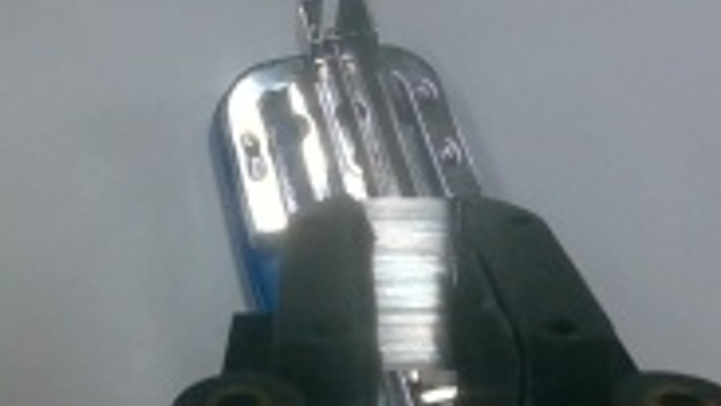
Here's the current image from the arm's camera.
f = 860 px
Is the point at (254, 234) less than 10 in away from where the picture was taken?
yep
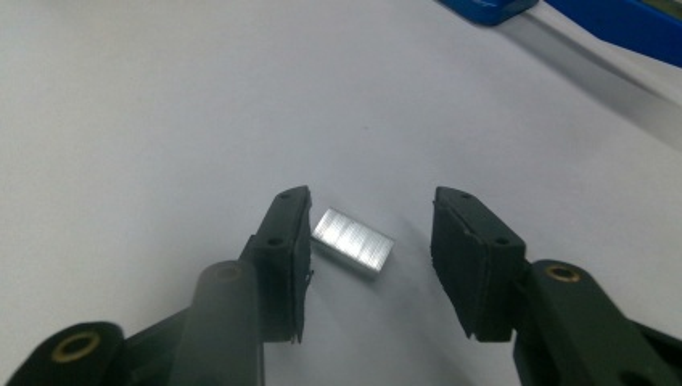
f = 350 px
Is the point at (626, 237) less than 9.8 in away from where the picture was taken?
yep
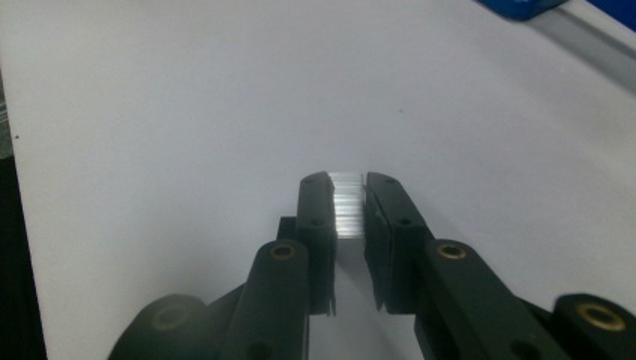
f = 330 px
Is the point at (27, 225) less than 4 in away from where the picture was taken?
nope
